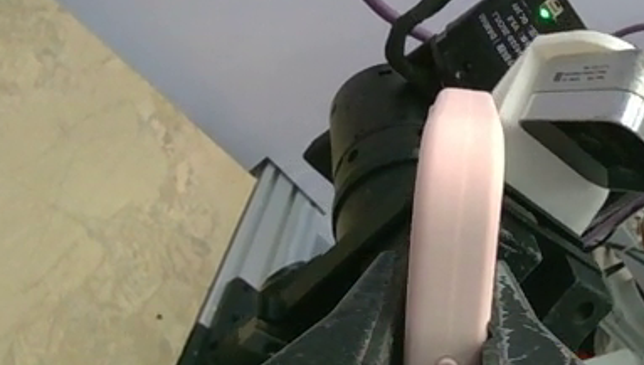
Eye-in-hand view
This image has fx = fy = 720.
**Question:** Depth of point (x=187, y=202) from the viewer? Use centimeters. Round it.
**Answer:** Around 76 cm.

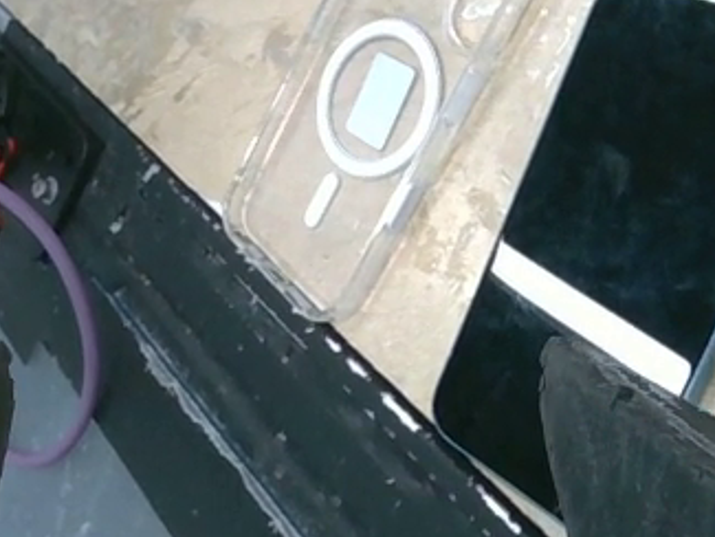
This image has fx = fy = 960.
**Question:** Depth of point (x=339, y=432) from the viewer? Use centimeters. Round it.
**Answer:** Around 33 cm.

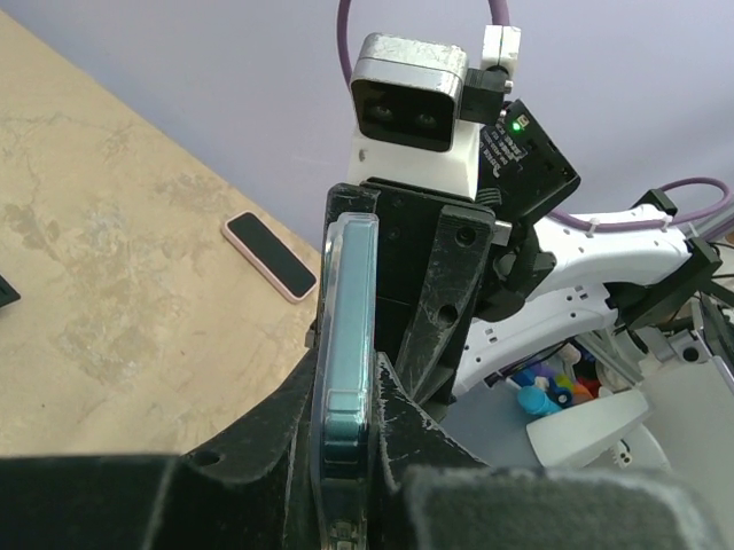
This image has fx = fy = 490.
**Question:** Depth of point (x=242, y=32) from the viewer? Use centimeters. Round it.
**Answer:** Around 66 cm.

